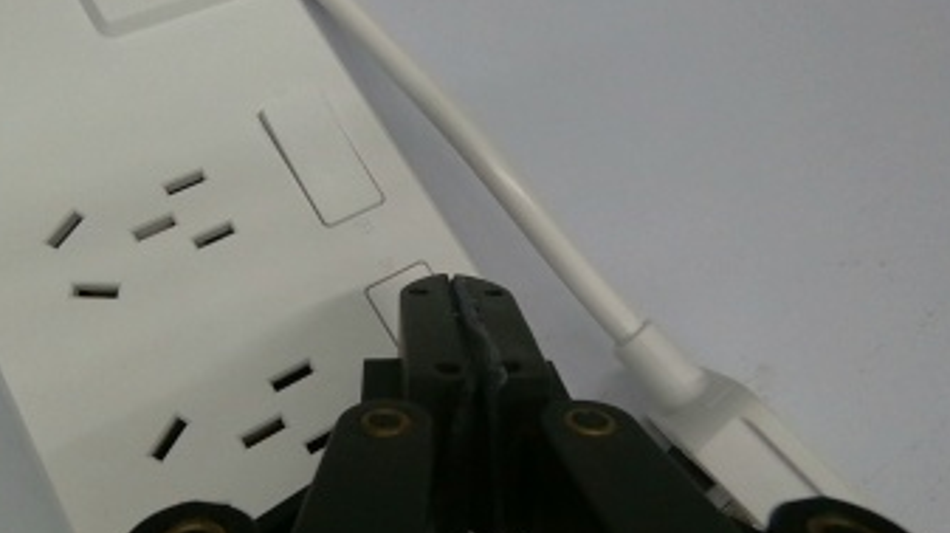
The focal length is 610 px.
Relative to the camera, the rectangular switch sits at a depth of 4.9 in.
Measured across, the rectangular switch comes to 0.5 in.
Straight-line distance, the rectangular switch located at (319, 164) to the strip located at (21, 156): 2.2 in.
